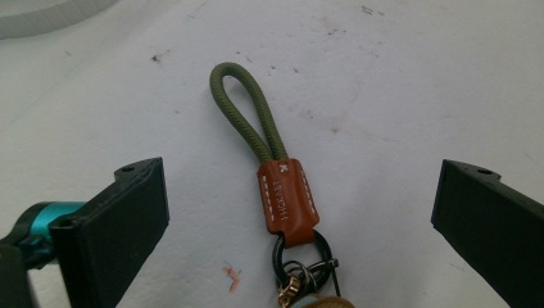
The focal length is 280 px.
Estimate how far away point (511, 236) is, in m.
0.069
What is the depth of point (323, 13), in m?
0.194
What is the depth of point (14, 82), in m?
0.171
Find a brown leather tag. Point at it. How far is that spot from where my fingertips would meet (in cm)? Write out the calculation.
Where the fingertips would meet: pixel (295, 172), depth ≈ 11.4 cm
Brown leather tag: pixel (291, 214), depth ≈ 12.3 cm
Ahead = object depth - fingertip depth = 12.3 - 11.4 = 0.9 cm
Right of the fingertips ≈ -0.1 cm
Down from the fingertips ≈ 1.9 cm
Straight-line distance = √(ahead² + right² + down²) = √(0.9² + (-0.1)² + 1.9²) = 2.1 cm
